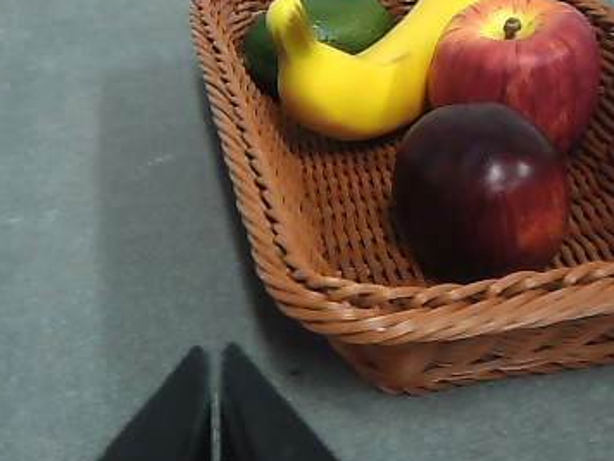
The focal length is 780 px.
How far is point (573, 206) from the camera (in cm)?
33.0
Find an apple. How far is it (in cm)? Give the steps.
Pixel: (514, 64)
Opposite edges: (442, 35), (597, 88)
Apparent span = sqrt((597 - 442)**2 + (88 - 35)**2) = 164 px
Real span ~ 6.6 cm
Distance from the camera = focal length * real span / apparent span = 780 * 6.6 / 164 = 31.4 cm
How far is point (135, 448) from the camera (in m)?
0.090
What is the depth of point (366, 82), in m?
0.349
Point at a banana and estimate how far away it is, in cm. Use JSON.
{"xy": [402, 44], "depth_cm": 37.6}
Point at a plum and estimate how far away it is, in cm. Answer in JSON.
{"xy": [480, 192], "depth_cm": 26.2}
